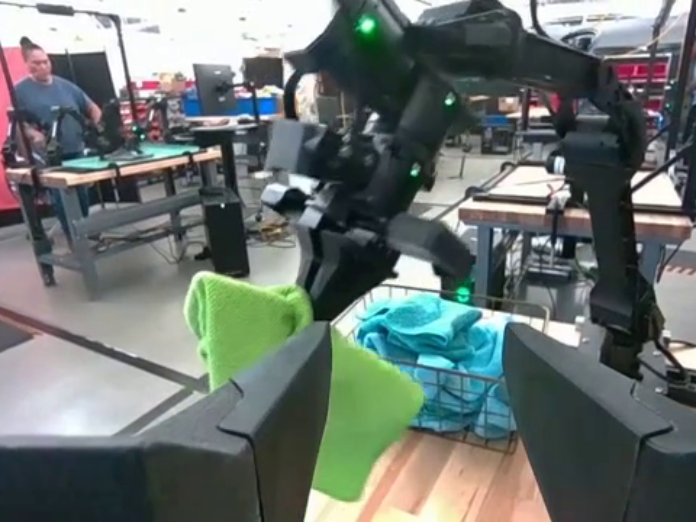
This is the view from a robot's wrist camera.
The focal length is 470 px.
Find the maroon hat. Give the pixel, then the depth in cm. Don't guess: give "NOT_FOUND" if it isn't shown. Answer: NOT_FOUND
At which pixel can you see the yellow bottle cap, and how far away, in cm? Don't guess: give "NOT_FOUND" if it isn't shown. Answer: NOT_FOUND
